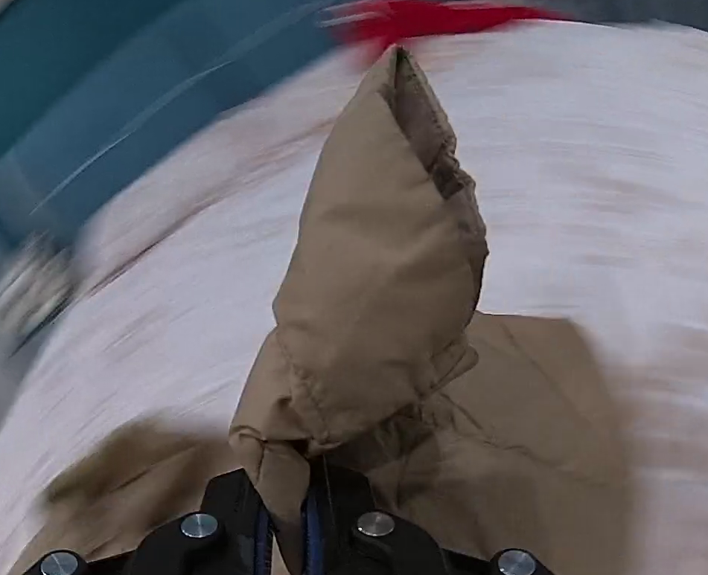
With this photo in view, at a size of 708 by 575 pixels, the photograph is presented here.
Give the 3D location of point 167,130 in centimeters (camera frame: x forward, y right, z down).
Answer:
(140.9, -61.8, -54.7)

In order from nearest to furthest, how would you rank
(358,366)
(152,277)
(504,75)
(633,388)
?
1. (358,366)
2. (633,388)
3. (504,75)
4. (152,277)

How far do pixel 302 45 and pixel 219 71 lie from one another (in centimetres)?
29.0

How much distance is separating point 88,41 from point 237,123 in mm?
756

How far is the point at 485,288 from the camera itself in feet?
1.359

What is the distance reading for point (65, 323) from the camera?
3.864 feet

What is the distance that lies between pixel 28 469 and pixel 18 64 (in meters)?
1.569

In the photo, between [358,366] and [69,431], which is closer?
[358,366]

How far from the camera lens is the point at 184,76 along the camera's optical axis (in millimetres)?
1387

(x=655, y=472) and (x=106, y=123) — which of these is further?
(x=106, y=123)

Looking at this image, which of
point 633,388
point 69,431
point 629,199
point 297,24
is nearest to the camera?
point 633,388

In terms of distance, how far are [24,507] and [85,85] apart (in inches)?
56.62

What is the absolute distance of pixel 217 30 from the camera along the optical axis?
4.395ft

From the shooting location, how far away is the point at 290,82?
121.0cm

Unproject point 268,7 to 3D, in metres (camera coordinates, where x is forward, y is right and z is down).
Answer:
(1.323, -0.252, -0.949)

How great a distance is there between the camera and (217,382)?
1.700 ft

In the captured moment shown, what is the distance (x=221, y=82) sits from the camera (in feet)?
4.534

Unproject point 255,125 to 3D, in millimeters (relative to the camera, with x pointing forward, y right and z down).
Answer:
(1180, -256, -446)

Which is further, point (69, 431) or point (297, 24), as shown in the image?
point (297, 24)

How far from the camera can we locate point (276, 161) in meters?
1.154

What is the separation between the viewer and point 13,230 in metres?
1.631

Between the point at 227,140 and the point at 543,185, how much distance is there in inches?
37.10

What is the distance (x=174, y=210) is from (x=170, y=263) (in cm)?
27.1
